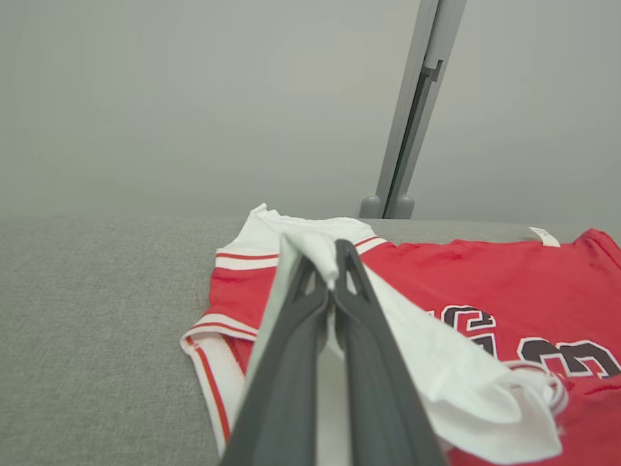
Q1. quick check: the point at [211, 288] or the point at [236, 188] closer to cam?
A1. point at [211, 288]

Q2. Please report the distance between the lens and the point at [471, 107]. Measure in cm. Number only.
A2. 60.1

Q3. Estimate the camera's range to the point at [546, 41]. Measure in cm. Number only.
A3. 53.5

Q4. dist the point at [546, 41] to the point at [471, 107]? Measure in cm. Number only.
A4. 15.7

Q5. At what distance from the camera does the point at [589, 406] appear? Measure in cm. Number only.
A5. 19.5

Q6. In this image, which is closer: the point at [121, 284] or the point at [212, 58]?
A6. point at [121, 284]

